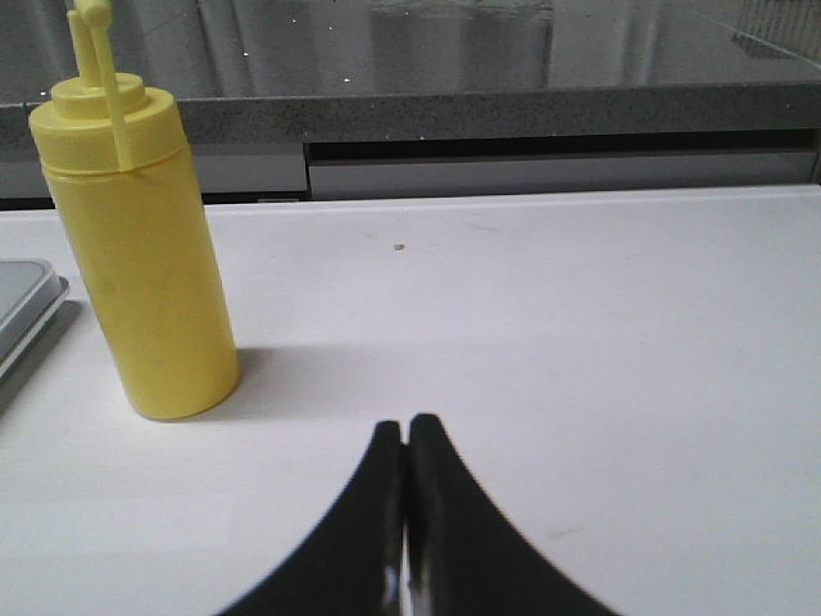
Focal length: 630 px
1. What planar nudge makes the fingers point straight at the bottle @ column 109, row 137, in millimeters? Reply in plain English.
125 millimeters to the left and 39 millimeters up to line up with the bottle.
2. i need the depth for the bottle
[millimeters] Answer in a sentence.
The bottle sits about 259 millimeters away.
